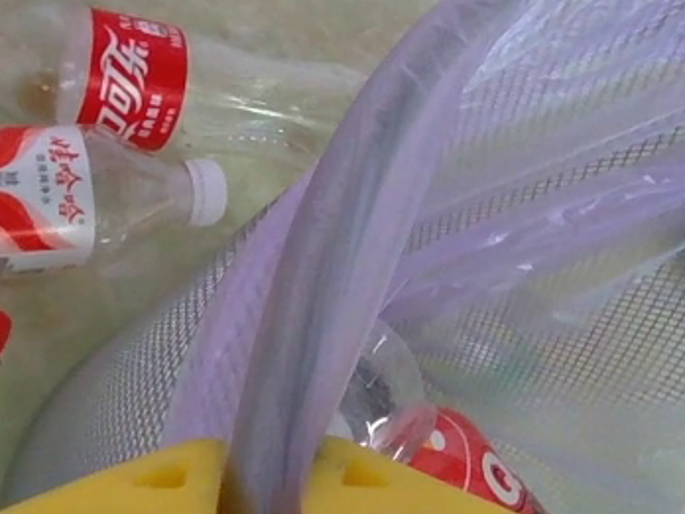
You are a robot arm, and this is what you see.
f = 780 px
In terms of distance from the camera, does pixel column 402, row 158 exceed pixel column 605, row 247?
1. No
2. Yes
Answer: 1. No
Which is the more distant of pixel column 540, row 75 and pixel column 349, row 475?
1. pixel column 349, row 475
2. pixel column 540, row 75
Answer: 2. pixel column 540, row 75
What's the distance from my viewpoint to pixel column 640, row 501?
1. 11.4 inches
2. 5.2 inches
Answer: 1. 11.4 inches
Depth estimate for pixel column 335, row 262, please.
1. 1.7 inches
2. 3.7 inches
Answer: 2. 3.7 inches
